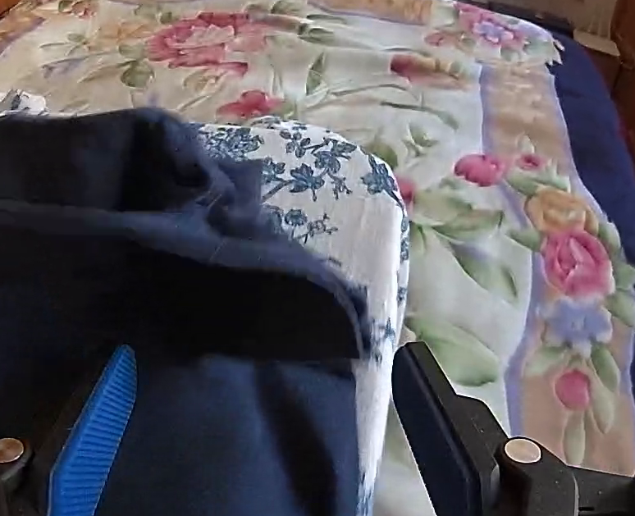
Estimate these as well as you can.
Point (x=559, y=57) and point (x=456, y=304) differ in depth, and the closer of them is point (x=456, y=304).
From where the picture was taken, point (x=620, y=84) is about 146.6 cm away.
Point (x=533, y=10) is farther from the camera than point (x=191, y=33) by 66.3 cm.
